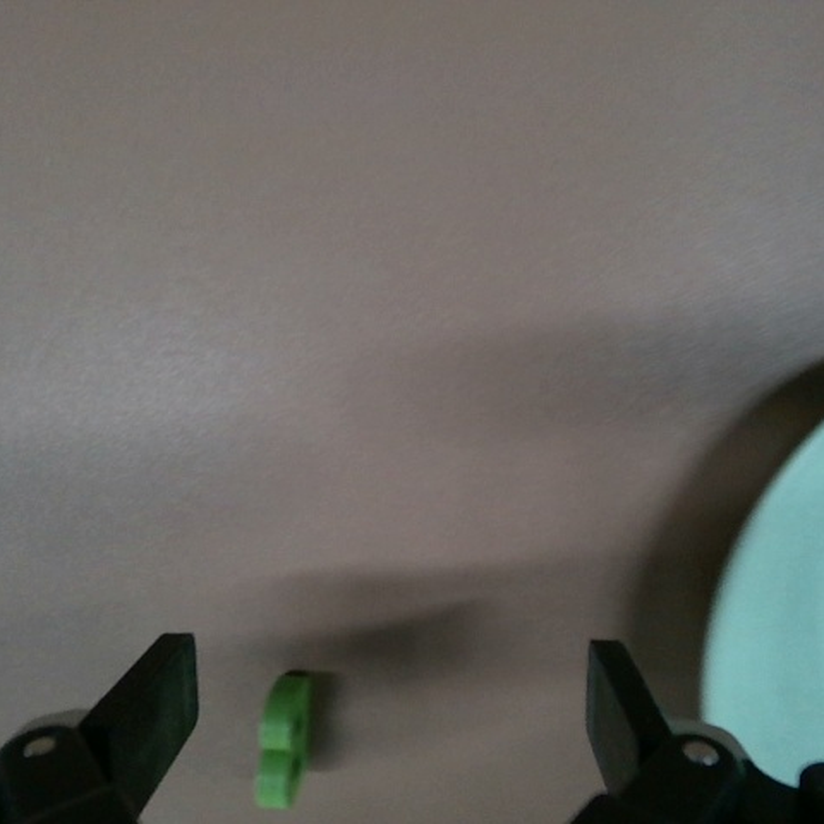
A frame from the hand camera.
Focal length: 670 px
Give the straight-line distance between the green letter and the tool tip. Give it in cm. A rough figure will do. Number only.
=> 4
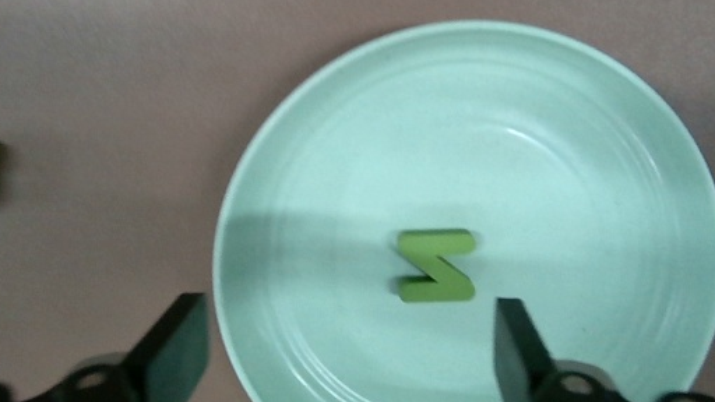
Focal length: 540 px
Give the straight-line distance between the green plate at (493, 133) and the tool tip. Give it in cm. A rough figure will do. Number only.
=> 10
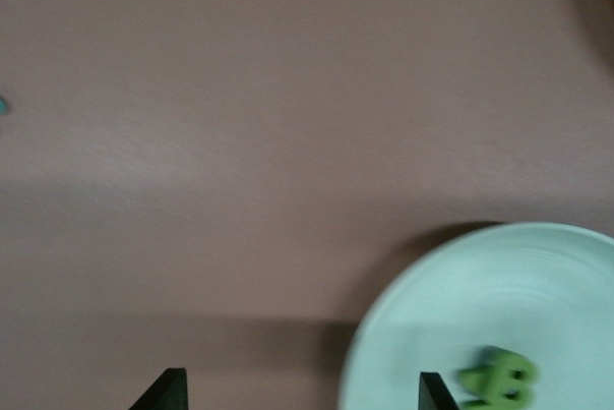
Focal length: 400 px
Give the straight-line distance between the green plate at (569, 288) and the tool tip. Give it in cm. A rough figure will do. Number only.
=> 16
